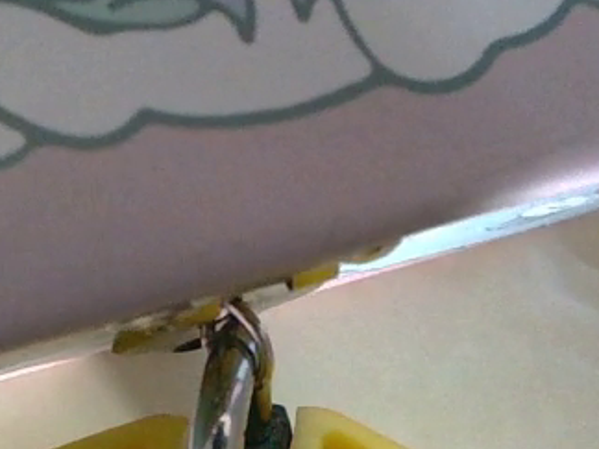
Is it pixel (575, 370) or pixel (19, 390) that's farther from the camera?
Answer: Pixel (575, 370)
I need to know: is pixel (442, 58) nearer the camera than pixel (501, 392) is? Return a boolean.
Answer: True
Measured from the camera, is pixel (41, 58) farther than pixel (287, 337)? Return a boolean.
Answer: False
Range to pixel (124, 145)? Give it in cm.
Answer: About 5.5 centimetres
